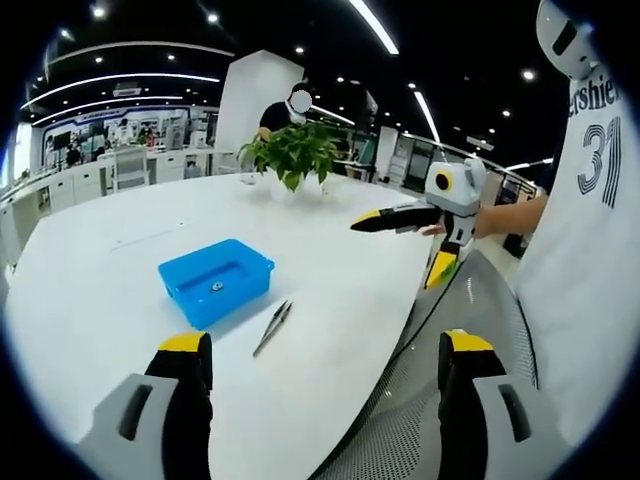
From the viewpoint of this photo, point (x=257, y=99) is 2525 mm away.
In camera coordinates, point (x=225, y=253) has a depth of 377 mm.
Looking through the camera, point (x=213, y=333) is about 244 mm away.
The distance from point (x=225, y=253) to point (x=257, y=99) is 3141 mm.
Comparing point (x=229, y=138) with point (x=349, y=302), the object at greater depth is point (x=229, y=138).
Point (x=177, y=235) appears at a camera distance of 443 mm.
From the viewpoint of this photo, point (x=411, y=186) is 5089 mm away.
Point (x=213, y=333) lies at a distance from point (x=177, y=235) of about 326 mm.
